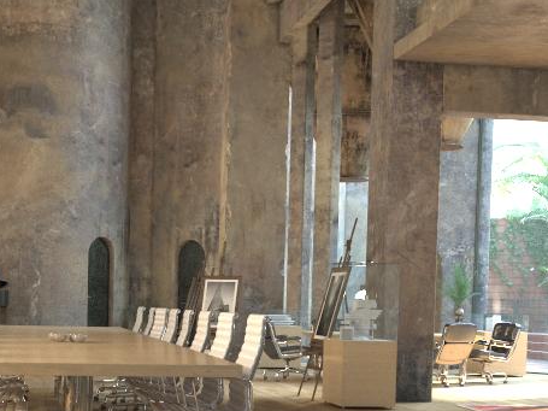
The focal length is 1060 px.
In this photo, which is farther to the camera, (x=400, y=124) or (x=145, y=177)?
(x=145, y=177)

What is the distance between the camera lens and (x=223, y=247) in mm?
17483

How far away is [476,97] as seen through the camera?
12.6 meters

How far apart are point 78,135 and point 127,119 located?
1.85 m

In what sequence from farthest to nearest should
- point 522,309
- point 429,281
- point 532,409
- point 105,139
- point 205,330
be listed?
1. point 522,309
2. point 105,139
3. point 429,281
4. point 532,409
5. point 205,330

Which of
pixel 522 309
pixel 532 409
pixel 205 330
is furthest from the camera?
pixel 522 309

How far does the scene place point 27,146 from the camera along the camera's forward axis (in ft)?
80.6

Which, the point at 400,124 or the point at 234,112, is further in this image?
the point at 234,112

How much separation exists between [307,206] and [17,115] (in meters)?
8.08

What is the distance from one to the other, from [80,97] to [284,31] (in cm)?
786

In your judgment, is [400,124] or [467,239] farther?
[467,239]

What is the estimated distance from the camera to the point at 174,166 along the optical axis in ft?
86.6

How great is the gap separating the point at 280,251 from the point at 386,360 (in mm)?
8058

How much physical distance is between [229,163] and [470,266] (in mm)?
4694

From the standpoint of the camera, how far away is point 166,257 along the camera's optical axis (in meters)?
26.3

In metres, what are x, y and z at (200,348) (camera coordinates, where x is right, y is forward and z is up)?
(-0.54, 7.71, -1.05)

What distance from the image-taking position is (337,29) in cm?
1874

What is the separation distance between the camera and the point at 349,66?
21042 millimetres

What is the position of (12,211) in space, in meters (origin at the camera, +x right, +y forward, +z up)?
(-6.03, 24.39, -0.12)

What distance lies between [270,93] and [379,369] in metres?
9.03

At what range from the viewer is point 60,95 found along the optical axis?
25.0m

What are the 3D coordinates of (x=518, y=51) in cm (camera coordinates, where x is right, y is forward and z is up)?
(260, 1194, 161)

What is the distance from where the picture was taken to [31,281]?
24.3 meters
